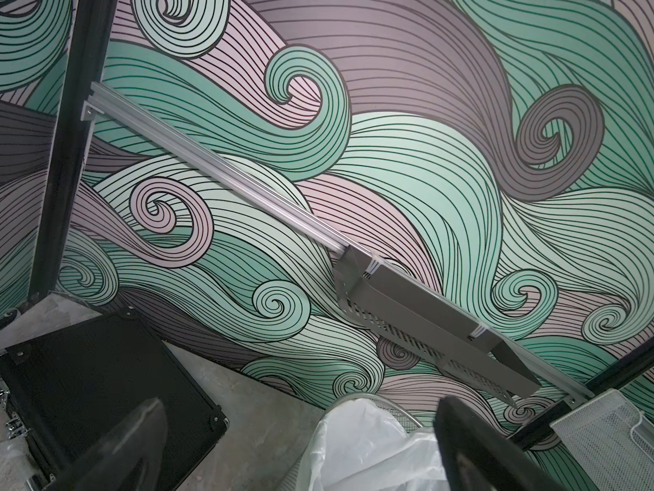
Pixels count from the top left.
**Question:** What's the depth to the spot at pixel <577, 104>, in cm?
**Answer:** 49.7 cm

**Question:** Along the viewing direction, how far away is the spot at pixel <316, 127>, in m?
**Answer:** 0.470 m

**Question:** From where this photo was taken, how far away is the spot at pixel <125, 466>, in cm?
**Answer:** 6.5 cm

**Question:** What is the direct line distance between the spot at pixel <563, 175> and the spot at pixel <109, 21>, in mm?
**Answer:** 783 mm

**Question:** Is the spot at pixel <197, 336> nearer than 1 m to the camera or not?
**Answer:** yes

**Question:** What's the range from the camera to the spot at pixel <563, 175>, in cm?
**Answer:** 54.0 cm

